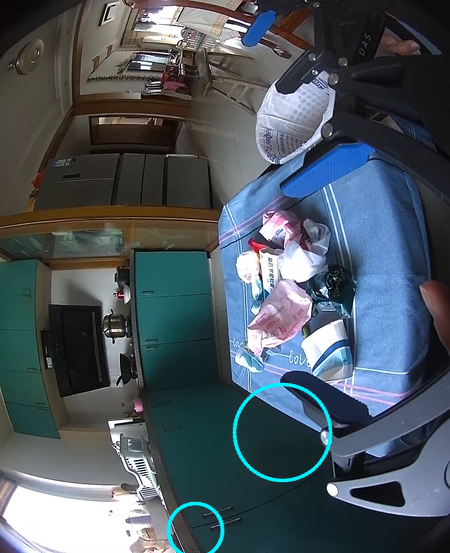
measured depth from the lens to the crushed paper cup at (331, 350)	0.3m
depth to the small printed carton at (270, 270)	0.4m
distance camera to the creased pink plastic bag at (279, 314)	0.3m
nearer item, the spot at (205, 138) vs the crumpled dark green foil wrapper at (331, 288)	the crumpled dark green foil wrapper at (331, 288)
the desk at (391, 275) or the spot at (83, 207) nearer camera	the desk at (391, 275)
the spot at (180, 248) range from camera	2.0m
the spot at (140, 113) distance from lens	3.0m
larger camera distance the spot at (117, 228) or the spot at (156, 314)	the spot at (156, 314)
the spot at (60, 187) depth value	1.4m
